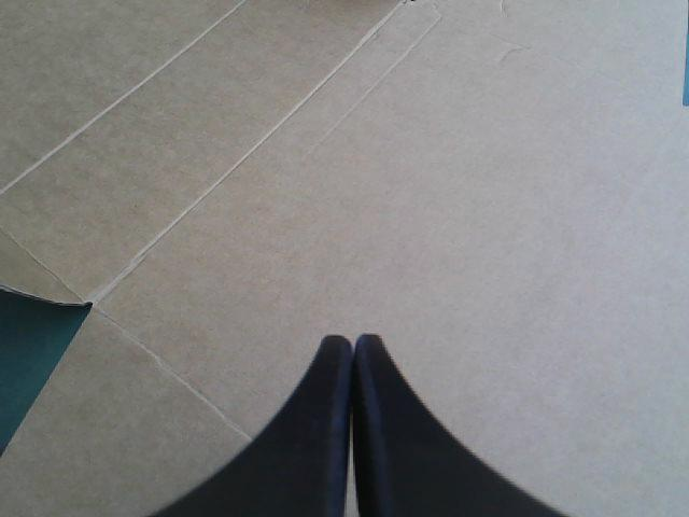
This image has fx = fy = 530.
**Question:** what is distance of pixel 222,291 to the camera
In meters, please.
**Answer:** 0.26

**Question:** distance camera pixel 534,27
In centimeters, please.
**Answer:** 34

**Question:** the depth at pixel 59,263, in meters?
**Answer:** 0.27

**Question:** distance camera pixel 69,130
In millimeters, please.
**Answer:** 319

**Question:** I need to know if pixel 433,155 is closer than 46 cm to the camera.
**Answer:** yes

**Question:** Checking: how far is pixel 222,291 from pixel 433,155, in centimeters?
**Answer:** 13

